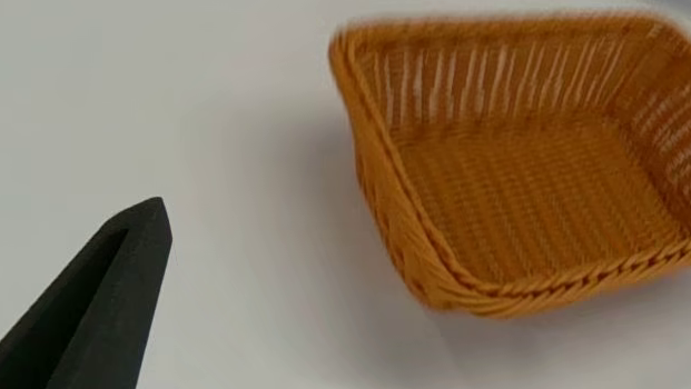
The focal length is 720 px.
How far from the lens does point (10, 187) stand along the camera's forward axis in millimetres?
387

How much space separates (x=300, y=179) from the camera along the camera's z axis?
443mm

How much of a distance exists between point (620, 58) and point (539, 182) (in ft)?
0.372

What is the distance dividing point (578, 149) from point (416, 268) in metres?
0.210

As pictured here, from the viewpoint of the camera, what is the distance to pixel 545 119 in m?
0.522

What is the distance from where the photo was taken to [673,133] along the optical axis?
507 millimetres

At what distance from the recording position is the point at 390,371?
1.278 ft

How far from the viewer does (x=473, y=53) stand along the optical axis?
0.456 m

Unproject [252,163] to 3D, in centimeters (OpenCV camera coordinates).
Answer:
(-5.5, -1.7, 43.8)

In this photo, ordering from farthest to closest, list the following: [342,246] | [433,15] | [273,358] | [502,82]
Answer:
[433,15]
[502,82]
[342,246]
[273,358]

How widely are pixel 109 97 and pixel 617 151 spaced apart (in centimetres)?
35.7

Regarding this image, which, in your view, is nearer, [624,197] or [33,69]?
[33,69]

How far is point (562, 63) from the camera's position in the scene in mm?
495

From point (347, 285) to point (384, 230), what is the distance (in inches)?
1.53

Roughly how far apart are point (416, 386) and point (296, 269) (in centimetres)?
9.4

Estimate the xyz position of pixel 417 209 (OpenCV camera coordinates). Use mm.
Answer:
(37, 8, 357)

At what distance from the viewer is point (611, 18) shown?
0.486 metres

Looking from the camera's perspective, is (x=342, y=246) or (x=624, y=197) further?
(x=624, y=197)

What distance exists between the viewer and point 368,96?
390 mm

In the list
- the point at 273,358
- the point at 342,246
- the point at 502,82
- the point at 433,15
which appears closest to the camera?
the point at 273,358

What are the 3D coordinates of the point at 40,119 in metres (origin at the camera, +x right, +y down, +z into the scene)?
(-0.168, -0.041, 0.415)

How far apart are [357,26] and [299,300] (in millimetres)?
158

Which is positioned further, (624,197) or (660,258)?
(624,197)
